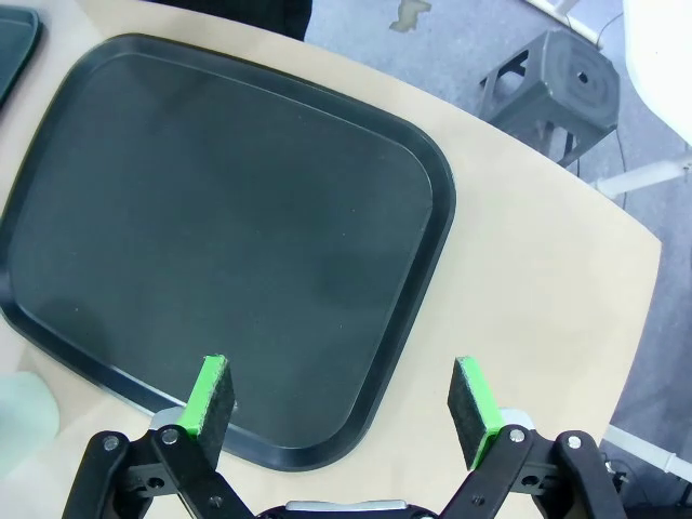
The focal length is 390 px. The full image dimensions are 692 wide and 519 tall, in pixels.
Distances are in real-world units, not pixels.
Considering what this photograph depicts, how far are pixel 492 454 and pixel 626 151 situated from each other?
157.1 centimetres

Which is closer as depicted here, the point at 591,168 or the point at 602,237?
the point at 602,237

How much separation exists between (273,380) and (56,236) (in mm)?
211

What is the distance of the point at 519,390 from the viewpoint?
0.28 metres

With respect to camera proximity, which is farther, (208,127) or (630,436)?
(630,436)

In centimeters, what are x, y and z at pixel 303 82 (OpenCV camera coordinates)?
(-3.2, -13.5, 26.0)

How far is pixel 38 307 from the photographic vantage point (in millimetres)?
251

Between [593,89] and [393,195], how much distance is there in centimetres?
87.1

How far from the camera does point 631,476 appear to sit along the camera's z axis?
1209mm

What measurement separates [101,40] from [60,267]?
0.683ft

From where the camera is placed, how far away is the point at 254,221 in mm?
267

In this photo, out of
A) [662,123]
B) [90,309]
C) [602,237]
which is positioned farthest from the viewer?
[662,123]

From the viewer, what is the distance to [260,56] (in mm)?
273

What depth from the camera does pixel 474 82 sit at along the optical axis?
1.15 meters

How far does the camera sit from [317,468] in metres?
0.27

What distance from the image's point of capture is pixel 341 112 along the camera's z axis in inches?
10.63

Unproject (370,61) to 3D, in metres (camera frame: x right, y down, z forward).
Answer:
(0.075, -0.665, 1.129)

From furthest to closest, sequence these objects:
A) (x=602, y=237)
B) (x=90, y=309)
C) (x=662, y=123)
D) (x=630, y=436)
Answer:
(x=662, y=123)
(x=630, y=436)
(x=602, y=237)
(x=90, y=309)

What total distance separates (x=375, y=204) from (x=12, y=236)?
313 millimetres

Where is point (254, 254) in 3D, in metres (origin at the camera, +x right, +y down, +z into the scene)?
(-0.064, -0.010, 0.266)

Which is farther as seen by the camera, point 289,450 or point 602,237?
point 602,237

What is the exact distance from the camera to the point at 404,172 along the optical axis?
27.5 centimetres

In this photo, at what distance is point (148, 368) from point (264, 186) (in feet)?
0.52
